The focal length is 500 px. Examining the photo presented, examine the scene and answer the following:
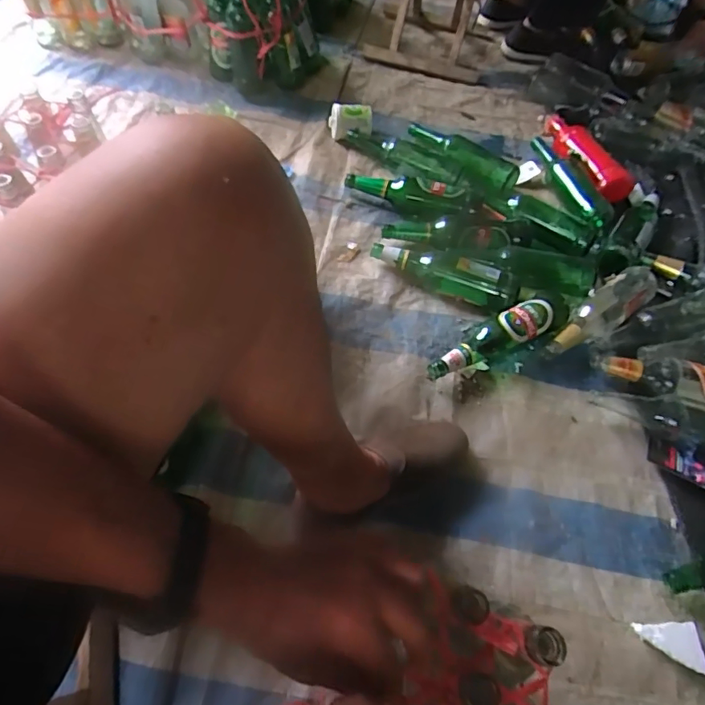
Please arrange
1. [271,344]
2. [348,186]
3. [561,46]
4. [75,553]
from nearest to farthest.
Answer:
[75,553]
[271,344]
[348,186]
[561,46]

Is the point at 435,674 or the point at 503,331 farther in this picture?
the point at 503,331

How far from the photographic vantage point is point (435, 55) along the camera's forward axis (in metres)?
1.353

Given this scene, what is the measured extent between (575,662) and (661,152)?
110.2 centimetres

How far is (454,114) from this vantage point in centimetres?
123.6

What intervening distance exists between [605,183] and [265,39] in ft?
2.576

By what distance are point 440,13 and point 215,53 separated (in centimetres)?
69.6

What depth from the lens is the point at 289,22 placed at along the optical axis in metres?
1.148

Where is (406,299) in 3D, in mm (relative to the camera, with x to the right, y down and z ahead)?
(97, -94, 887)

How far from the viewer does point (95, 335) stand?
0.272 m

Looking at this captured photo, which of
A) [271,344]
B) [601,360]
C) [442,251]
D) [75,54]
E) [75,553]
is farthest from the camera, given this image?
[75,54]

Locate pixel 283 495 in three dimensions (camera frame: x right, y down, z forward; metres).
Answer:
(-0.095, 0.195, 0.683)

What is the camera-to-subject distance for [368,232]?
96.8 centimetres

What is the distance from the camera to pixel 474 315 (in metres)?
0.873

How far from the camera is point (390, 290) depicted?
890mm

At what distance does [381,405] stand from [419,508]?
0.545 feet

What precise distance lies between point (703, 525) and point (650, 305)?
36.8cm

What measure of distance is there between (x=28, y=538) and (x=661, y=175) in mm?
1337

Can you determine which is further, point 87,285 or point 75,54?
point 75,54

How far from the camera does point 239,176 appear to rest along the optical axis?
0.279 m

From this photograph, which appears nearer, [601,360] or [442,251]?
[601,360]

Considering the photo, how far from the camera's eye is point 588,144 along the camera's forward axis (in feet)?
3.633

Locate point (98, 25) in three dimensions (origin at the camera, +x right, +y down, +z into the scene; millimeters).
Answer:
(-644, -829, 1262)
